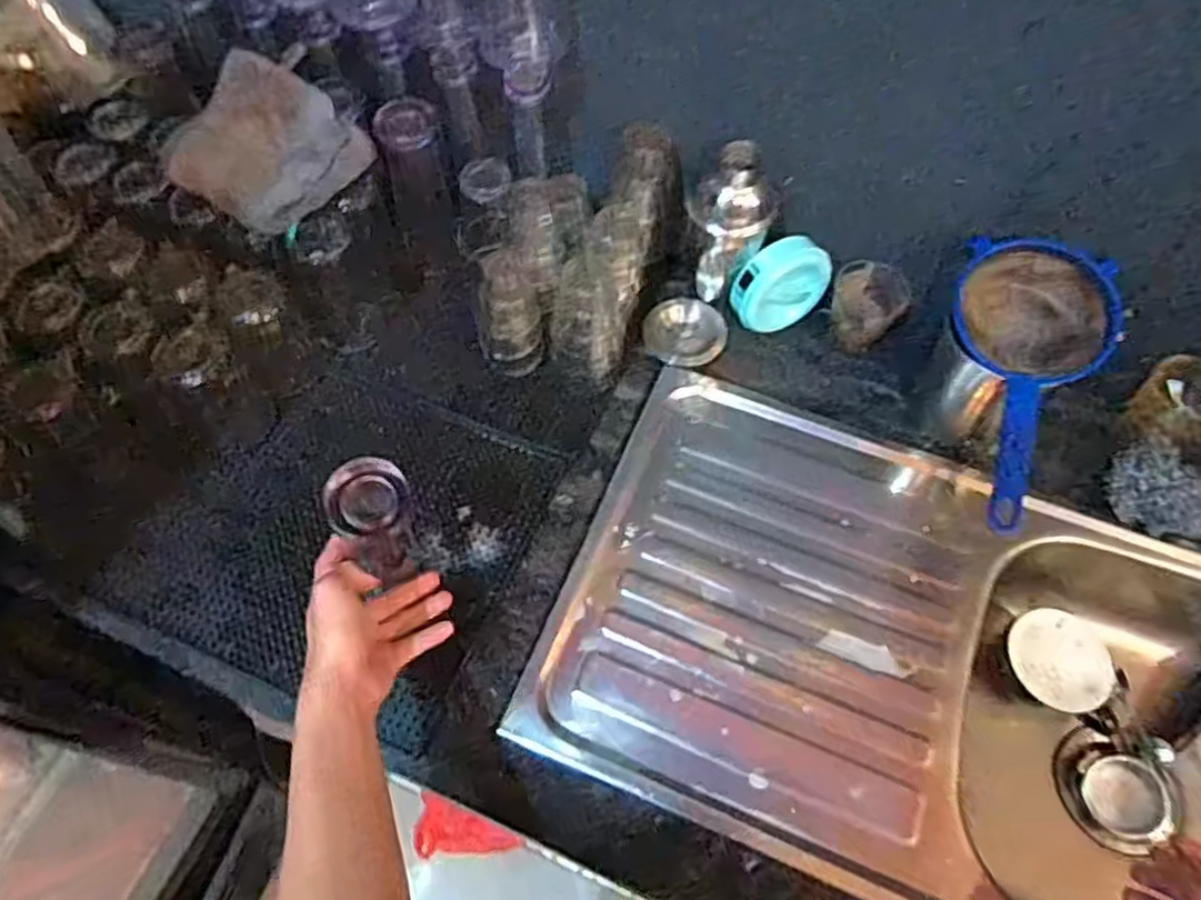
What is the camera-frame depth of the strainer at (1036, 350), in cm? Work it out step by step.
Edge pixels: (1009, 239), (1009, 532)
Actual size across the line of sight: about 25.6 cm
Size in the image = 532 - 239 = 293 px
Focal length: about 780 px
Distance = focal length * actual size / size in the image = 780 * 25.6 / 293 = 68.2 cm
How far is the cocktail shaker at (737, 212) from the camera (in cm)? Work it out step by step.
Edge pixels: (747, 139), (708, 303)
Actual size across the line of sight: about 17.0 cm
Size in the image = sqrt((747 - 708)^2 + (303 - 139)^2) = 169 px
Distance = focal length * actual size / size in the image = 780 * 17.0 / 169 = 78.5 cm
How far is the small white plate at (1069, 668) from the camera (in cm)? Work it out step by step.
Edge pixels: (1008, 664), (1115, 664)
Actual size across the line of sight: about 10.0 cm
Size in the image = 1115 - 1008 = 107 px
Distance = focal length * actual size / size in the image = 780 * 10.0 / 107 = 72.9 cm
